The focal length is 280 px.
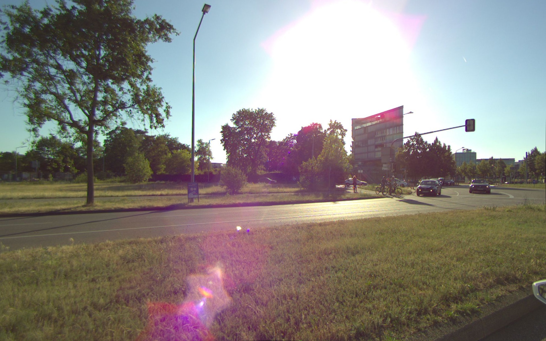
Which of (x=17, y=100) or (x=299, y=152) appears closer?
(x=17, y=100)

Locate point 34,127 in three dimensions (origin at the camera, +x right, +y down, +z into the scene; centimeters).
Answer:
(-1327, -237, 1544)

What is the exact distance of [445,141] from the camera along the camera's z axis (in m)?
77.1

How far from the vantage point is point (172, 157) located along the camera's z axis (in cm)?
7598

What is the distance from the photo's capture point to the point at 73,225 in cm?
838

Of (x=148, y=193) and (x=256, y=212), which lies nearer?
(x=256, y=212)

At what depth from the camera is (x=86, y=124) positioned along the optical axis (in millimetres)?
13874

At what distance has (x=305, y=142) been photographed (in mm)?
75280

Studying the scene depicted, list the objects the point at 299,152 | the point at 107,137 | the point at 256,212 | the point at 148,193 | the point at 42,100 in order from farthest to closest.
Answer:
the point at 107,137 > the point at 299,152 > the point at 148,193 > the point at 42,100 > the point at 256,212

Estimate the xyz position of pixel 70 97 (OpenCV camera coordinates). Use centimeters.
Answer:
(-1018, -360, 1390)

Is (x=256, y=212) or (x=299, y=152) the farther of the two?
(x=299, y=152)

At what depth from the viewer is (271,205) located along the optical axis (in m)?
14.9

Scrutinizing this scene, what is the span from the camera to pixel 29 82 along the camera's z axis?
13.2 m

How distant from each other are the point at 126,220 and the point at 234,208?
520 centimetres

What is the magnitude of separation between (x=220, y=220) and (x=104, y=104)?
38.0 ft

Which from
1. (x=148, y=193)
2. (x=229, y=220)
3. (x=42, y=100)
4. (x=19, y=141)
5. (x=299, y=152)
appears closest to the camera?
(x=229, y=220)

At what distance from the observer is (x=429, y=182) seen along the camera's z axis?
27023 millimetres

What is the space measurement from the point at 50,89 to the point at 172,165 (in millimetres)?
61962

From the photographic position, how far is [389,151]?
28208 mm

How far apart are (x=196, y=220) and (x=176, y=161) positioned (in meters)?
68.4

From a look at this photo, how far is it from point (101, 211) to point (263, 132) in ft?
201

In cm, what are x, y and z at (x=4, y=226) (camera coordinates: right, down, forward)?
(-786, 152, 812)

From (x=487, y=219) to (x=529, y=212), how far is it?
3058 millimetres
